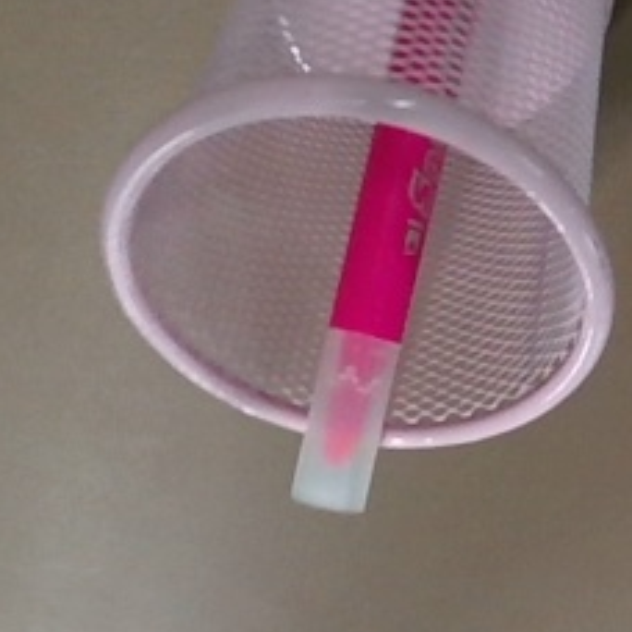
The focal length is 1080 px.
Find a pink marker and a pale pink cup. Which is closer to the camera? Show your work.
Pink marker: pixel (395, 225), depth ~ 20.7 cm
Pale pink cup: pixel (494, 79), depth ~ 16.4 cm
Comparison: 16.4 < 20.7
Closer to the camera: pale pink cup
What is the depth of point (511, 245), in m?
0.236
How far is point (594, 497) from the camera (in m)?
0.403
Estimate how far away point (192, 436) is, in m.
0.412
